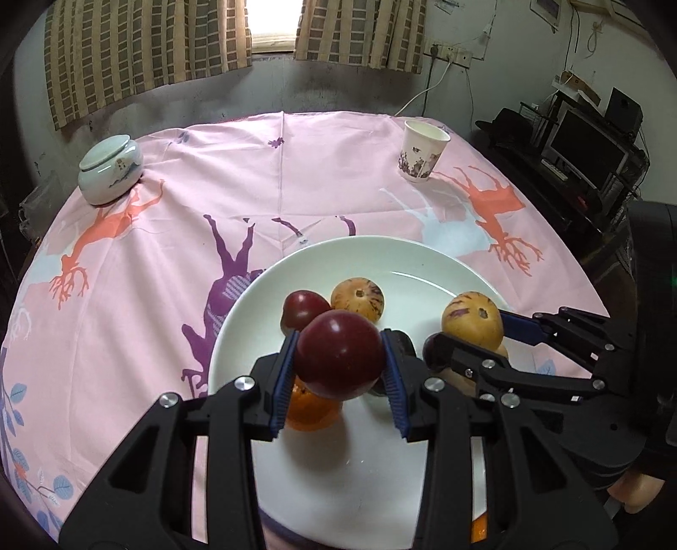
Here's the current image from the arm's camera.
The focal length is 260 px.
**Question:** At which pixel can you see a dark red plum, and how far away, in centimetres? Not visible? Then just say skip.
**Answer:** (338, 353), 9.1 cm

